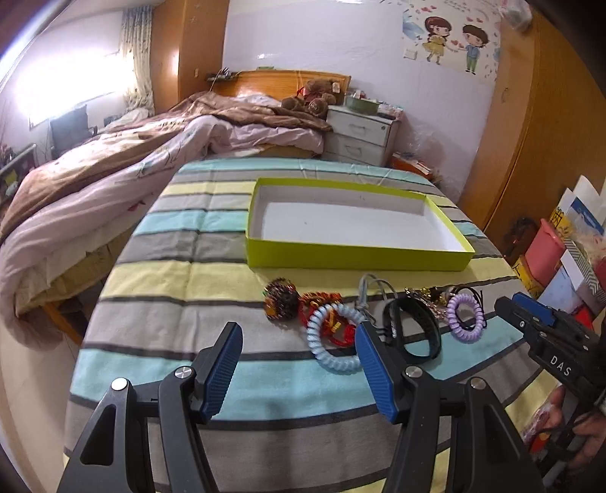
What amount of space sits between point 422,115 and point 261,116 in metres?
1.132

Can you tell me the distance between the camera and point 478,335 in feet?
0.582

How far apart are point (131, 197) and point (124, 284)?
1.535ft

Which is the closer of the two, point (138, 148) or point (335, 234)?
point (335, 234)

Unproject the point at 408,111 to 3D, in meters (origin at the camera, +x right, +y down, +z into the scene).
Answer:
(0.781, -1.112, 1.283)

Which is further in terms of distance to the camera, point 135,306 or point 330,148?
point 330,148

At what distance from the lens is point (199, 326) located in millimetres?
170

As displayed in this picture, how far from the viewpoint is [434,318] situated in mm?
185

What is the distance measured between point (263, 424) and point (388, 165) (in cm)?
161.2

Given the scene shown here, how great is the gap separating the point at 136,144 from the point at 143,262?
0.792m

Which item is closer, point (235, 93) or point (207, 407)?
point (207, 407)

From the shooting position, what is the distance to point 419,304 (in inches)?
7.62

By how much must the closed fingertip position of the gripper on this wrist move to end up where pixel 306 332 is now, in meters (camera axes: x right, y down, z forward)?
(0.005, 0.018, 0.050)

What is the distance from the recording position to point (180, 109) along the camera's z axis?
156.8 centimetres

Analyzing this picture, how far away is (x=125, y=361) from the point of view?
0.130 meters

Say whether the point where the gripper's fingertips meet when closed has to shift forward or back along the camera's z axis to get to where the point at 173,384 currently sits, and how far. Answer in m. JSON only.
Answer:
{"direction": "back", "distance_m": 0.066}

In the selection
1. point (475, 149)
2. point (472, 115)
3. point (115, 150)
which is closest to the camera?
point (115, 150)

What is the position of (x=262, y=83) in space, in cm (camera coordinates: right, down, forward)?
(-34.4, -163.0, 160.2)

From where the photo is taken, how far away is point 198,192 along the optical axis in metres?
0.327

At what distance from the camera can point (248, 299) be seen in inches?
7.79

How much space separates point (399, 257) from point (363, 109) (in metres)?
1.272

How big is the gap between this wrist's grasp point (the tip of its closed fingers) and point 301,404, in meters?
0.058

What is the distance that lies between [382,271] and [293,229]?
115mm

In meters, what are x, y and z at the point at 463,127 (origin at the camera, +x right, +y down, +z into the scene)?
(1.157, -0.978, 1.132)

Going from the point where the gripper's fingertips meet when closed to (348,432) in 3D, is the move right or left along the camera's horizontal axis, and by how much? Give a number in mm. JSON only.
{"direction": "right", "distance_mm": 32}

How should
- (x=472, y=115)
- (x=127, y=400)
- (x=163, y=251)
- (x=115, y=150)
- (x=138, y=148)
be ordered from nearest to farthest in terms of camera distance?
(x=127, y=400)
(x=163, y=251)
(x=138, y=148)
(x=115, y=150)
(x=472, y=115)

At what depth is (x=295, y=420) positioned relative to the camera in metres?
0.127
